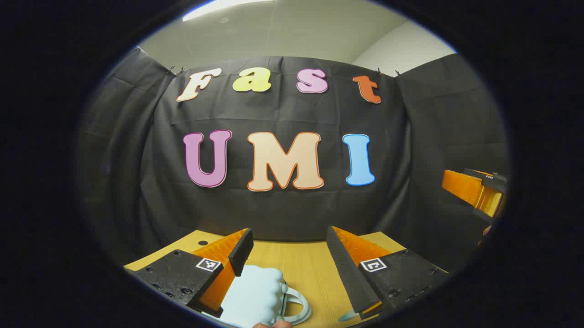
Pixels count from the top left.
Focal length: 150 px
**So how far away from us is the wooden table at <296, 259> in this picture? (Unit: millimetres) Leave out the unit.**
499

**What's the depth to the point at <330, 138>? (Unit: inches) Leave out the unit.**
25.5

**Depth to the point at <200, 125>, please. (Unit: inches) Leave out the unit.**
24.1

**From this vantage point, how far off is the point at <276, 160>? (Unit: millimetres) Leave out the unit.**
632

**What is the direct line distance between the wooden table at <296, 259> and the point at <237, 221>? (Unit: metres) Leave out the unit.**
0.350

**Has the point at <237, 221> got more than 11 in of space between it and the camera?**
yes

